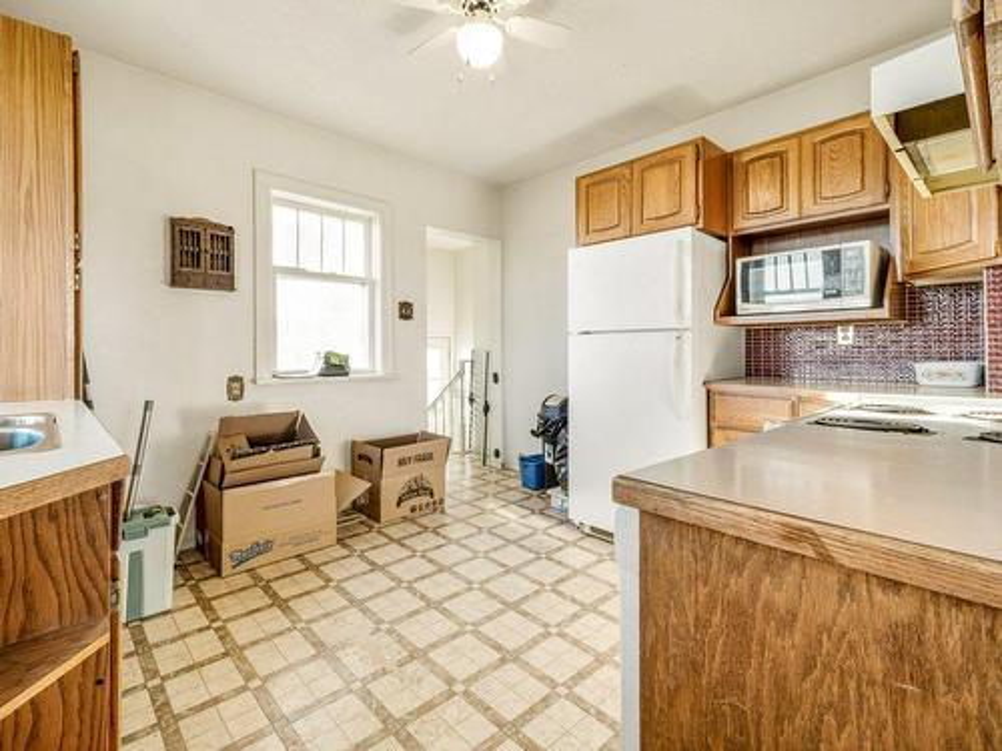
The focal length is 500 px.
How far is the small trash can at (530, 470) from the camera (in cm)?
393.0
